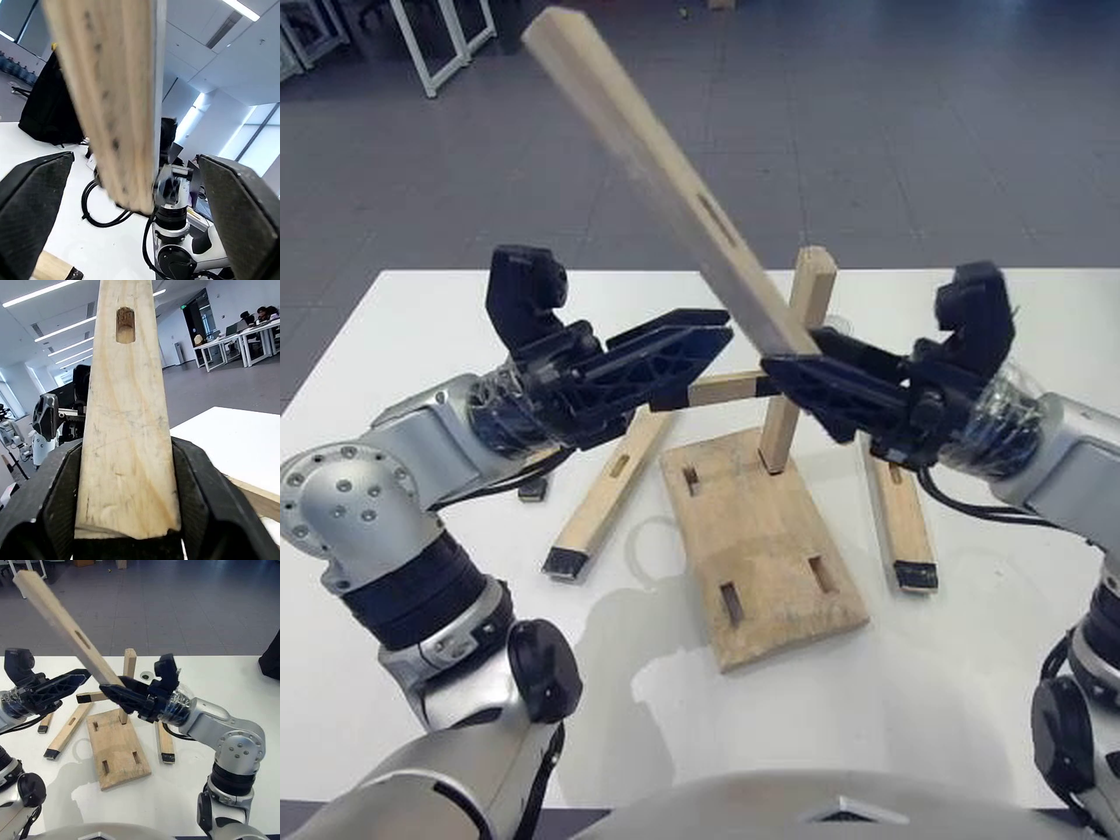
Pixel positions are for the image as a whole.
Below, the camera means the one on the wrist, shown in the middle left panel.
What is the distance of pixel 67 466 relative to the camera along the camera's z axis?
0.211 feet

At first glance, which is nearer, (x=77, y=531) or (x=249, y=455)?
(x=77, y=531)

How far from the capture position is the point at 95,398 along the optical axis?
89 mm

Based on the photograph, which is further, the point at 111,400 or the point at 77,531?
the point at 111,400

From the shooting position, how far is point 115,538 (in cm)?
6.1

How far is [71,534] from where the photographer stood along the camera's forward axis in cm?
6.2

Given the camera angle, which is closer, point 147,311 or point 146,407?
point 146,407

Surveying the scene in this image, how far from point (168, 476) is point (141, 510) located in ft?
0.06

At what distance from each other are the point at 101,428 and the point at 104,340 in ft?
0.18

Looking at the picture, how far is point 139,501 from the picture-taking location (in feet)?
0.22

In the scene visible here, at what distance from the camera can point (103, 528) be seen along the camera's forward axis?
0.06 meters

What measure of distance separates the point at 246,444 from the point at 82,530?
527 mm

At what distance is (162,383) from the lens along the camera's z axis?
9.4cm

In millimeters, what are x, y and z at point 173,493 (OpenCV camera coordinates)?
(13, 29, 69)

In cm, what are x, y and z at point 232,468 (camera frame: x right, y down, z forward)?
(21.8, 11.5, 43.0)

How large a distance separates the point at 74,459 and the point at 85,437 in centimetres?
1.2

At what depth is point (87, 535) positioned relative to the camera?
62 millimetres
